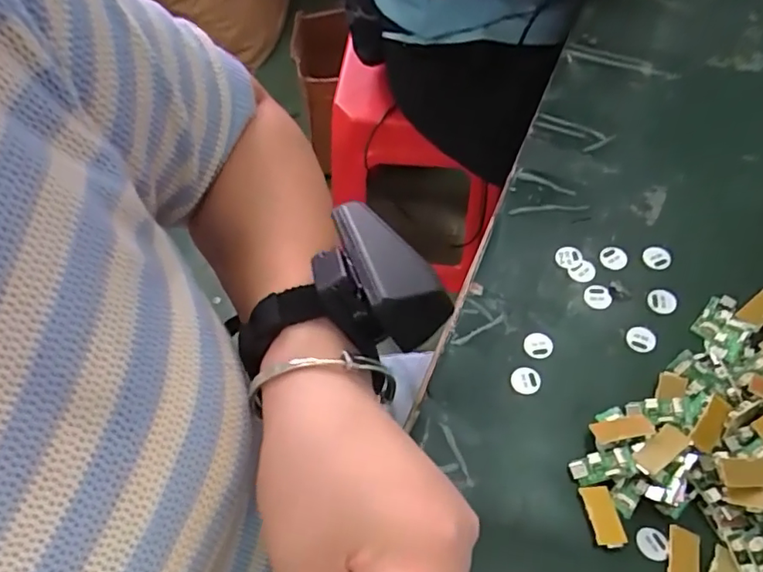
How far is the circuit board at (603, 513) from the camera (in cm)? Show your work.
Edge pixels: (592, 486), (614, 549)
Physical size ≈ 3.5 cm
Size in the image = √((614 − 592)² + (549 − 486)²) = 67 px
Focal length ≈ 560 px
Distance = focal length × physical size ÷ size in the image = 560 × 3.5 ÷ 67 = 29.3 cm
